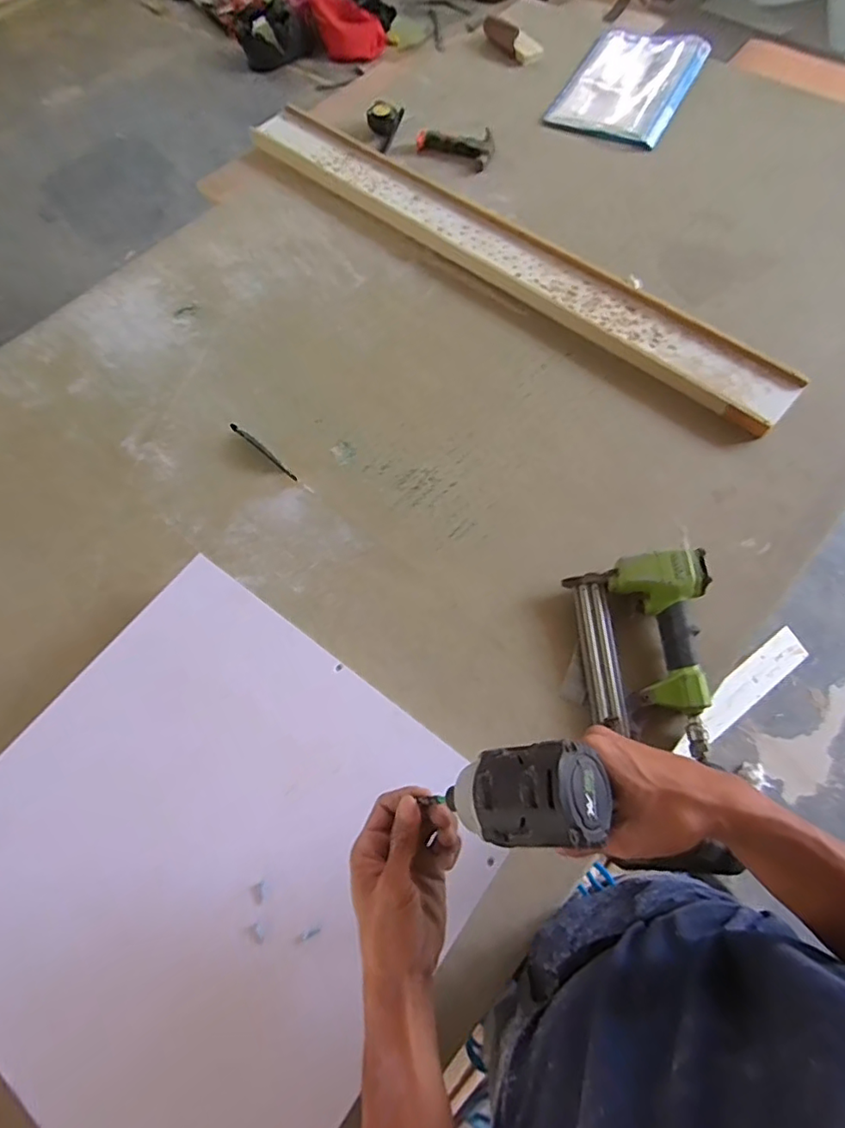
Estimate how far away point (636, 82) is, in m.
1.171
